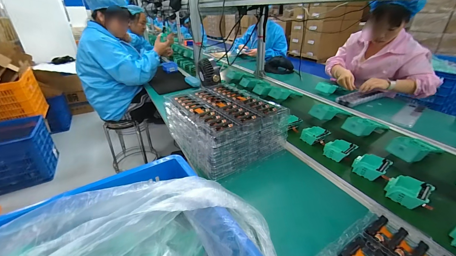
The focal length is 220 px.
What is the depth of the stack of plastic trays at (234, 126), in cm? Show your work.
Opposite edges: (165, 113), (289, 113)
Real size ≈ 44.0 cm
Size in pixels = 289 - 165 = 124 px
Depth = focal length · real size / size in pixels = 220 · 44.0 / 124 = 78.1 cm
